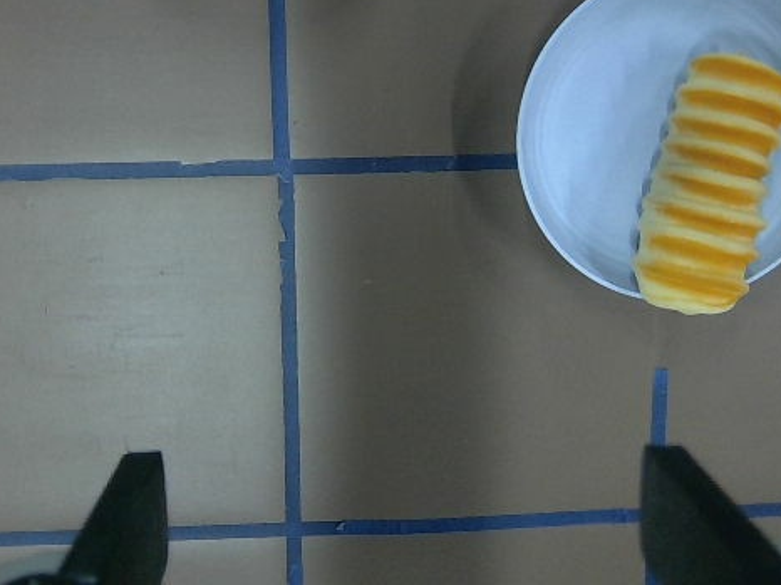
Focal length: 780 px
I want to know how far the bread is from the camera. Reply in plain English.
Looks like 43.8 centimeters.

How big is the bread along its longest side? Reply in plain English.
It measures roughly 14.8 centimeters.

